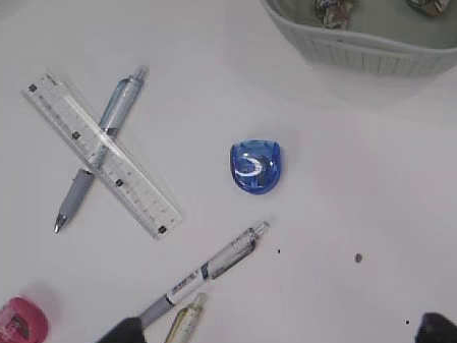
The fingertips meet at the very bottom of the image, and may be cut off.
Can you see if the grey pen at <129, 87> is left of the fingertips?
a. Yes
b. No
a
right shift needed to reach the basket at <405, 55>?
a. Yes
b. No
a
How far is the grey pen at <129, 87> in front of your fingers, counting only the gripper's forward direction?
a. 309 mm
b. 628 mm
a
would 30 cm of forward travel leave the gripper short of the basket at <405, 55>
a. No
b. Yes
a
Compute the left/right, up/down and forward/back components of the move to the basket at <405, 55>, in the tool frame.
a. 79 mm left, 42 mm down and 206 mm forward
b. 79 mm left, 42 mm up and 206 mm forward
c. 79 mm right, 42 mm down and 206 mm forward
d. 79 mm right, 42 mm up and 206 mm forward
d
